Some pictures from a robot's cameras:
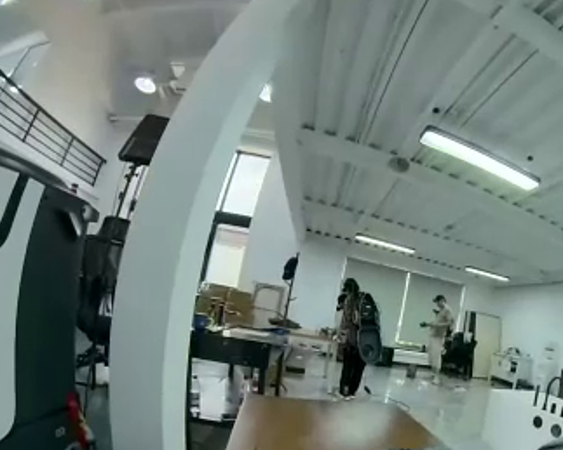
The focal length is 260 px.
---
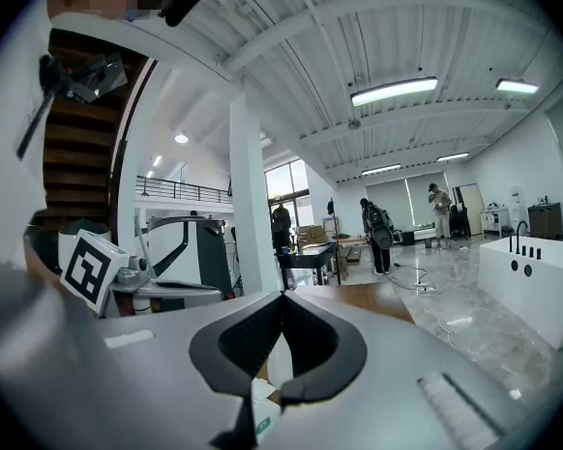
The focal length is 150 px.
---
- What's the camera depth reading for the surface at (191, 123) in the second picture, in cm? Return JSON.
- {"result_cm": 374}
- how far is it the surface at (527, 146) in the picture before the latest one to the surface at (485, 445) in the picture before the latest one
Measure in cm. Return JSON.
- {"result_cm": 294}
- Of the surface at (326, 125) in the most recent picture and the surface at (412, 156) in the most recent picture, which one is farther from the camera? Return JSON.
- {"result": "surface at (412, 156) in the most recent picture"}
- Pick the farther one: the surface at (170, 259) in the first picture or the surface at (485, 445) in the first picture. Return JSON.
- {"result": "surface at (485, 445) in the first picture"}
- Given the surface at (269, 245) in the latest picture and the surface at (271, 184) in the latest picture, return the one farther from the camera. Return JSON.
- {"result": "surface at (271, 184) in the latest picture"}
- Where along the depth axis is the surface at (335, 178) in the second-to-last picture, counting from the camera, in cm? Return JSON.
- {"result_cm": 380}
